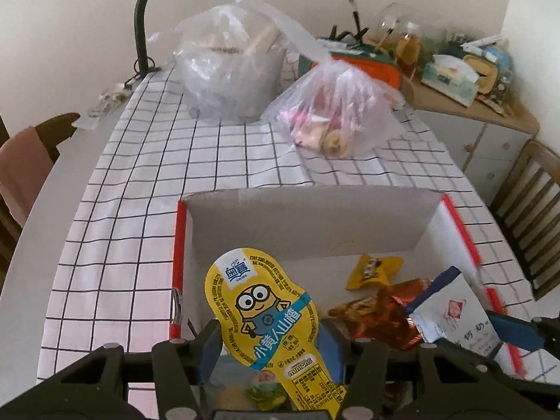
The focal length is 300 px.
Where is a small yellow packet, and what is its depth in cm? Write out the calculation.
Pixel: (267, 317)
Endpoints: (247, 365), (312, 303)
Size in pixels = √((312 - 247)² + (365 - 303)²) = 90 px
True size ≈ 4.7 cm
Distance from the camera = focal length · true size / size in pixels = 300 · 4.7 / 90 = 15.7 cm
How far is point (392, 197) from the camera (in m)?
0.285
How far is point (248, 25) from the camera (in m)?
0.411
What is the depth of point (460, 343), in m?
0.157
